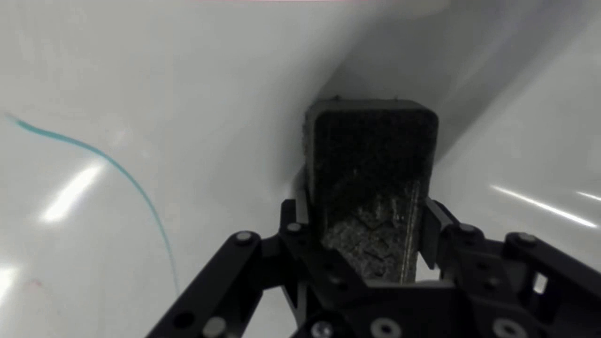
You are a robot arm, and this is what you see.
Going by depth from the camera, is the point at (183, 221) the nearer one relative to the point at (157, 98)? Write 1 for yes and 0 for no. 0
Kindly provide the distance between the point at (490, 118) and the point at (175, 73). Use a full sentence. Taking depth into account, the point at (490, 118) and the point at (175, 73) are 15 cm apart.
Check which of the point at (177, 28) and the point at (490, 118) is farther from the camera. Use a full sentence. Looking at the point at (177, 28) and the point at (490, 118), the one further back is the point at (490, 118).
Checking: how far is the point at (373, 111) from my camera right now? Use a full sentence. The distance from the camera to the point at (373, 111) is 12 cm.
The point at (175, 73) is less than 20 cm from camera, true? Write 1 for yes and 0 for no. 1
